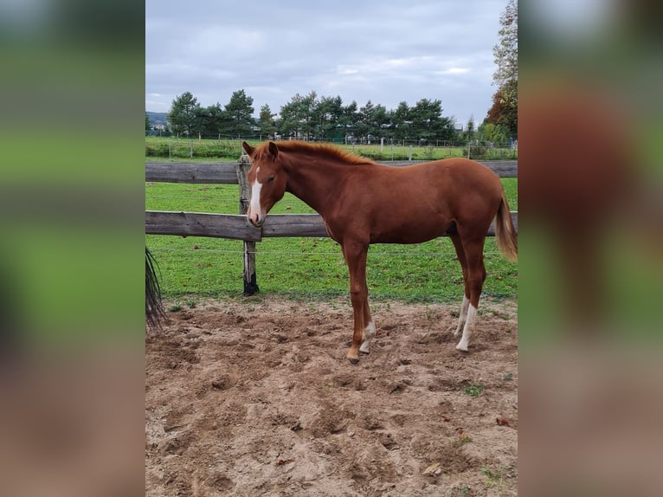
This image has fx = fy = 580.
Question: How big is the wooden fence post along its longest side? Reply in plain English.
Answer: Maybe 1.17m.

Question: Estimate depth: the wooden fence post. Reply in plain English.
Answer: Around 4.83m.

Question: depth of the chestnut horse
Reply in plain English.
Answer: It's roughly 3.67m from the lens.

